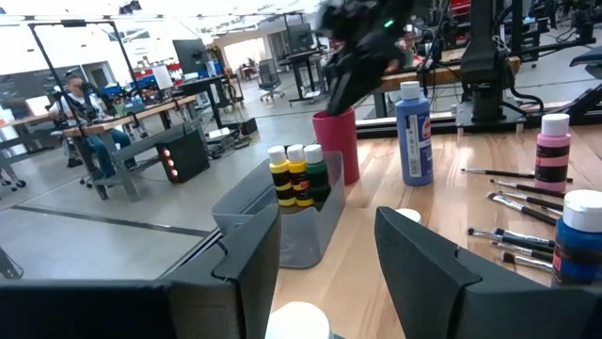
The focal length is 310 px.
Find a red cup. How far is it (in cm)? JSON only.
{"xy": [333, 127], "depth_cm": 51.3}
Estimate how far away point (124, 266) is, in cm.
206.2
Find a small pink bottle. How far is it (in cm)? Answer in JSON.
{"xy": [555, 137], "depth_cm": 37.6}
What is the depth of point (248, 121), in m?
4.75
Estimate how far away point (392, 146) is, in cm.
69.7
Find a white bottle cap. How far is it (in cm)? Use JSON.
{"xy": [312, 150], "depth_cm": 42.3}
